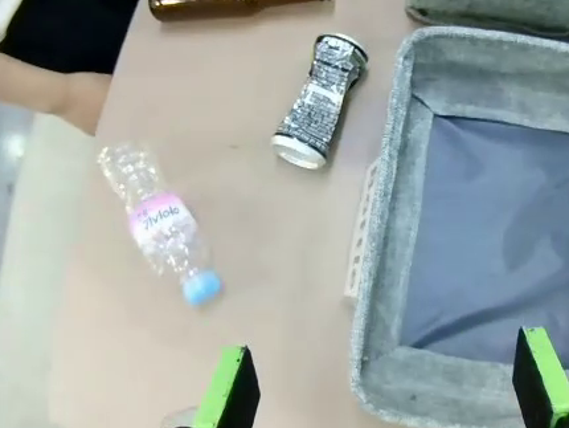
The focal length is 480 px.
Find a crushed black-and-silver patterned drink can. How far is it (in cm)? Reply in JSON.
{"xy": [301, 141], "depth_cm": 37.8}
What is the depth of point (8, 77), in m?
0.47
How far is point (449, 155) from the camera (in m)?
0.40
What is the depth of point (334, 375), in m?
0.39
